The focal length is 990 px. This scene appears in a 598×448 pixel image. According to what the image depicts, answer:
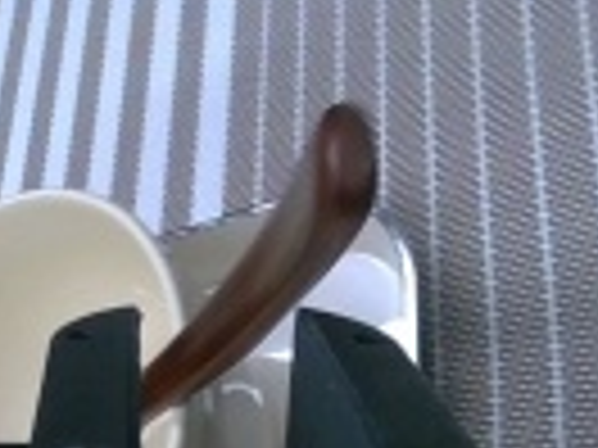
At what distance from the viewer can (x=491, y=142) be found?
0.25 meters

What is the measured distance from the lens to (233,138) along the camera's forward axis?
0.30 meters

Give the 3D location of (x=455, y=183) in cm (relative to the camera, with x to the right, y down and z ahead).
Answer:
(3.6, -0.9, 24.9)

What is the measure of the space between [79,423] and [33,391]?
0.18 metres

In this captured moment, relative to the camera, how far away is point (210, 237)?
26.0cm

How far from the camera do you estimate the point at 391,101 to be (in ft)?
0.89

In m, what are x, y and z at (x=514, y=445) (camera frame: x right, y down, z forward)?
(0.043, 0.046, 0.212)

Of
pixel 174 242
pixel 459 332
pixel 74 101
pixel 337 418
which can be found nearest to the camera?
pixel 337 418

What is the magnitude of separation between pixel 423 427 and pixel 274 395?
15.6 centimetres

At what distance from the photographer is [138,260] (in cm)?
20.6

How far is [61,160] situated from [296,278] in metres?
0.26

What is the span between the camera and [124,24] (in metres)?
0.35

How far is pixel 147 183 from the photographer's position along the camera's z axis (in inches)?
12.21

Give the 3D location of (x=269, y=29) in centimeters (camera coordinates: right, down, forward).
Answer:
(-1.0, -5.9, 31.0)

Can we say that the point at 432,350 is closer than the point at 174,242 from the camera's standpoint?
Yes

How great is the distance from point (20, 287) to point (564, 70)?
139mm

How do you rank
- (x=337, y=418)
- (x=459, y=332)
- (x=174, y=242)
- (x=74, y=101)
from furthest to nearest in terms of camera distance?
(x=74, y=101) > (x=174, y=242) > (x=459, y=332) > (x=337, y=418)

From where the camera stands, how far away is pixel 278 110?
0.957ft

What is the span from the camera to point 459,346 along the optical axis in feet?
0.75

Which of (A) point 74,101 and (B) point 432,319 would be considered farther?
(A) point 74,101

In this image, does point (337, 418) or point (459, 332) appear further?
point (459, 332)

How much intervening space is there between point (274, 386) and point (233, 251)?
3.9 cm

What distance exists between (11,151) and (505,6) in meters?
0.18
